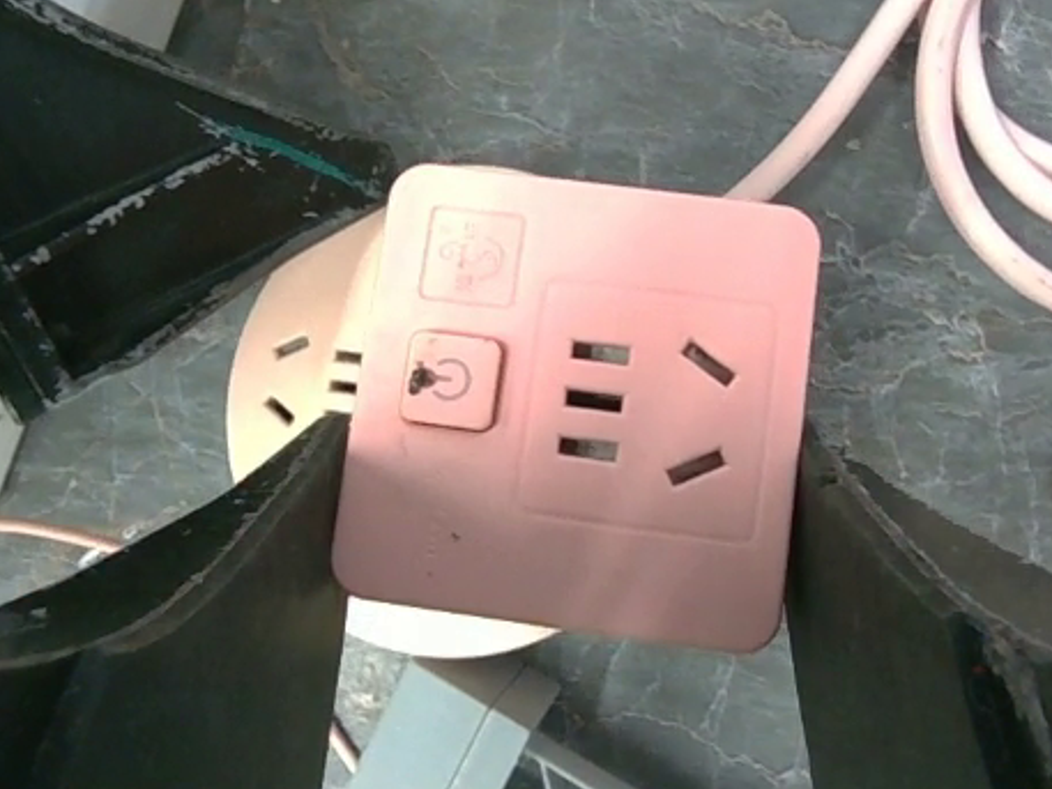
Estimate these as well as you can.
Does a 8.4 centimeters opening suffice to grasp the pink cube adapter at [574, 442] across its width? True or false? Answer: true
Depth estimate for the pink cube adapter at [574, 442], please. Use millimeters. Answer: It's about 130 millimeters away.
